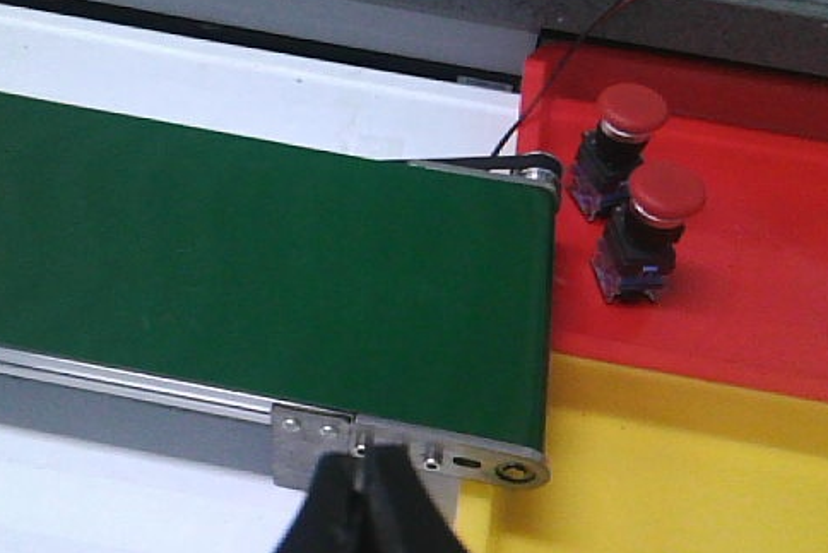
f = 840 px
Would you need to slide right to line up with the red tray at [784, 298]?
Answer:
yes
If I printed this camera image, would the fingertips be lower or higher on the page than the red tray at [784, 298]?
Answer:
lower
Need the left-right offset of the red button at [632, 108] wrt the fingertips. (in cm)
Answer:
14.4cm right
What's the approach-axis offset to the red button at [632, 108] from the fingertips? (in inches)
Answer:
roughly 14.4in
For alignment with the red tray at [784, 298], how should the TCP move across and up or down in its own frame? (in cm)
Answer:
23.7cm right, then 10.3cm down
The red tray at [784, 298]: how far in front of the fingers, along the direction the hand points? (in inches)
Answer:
roughly 13.8in
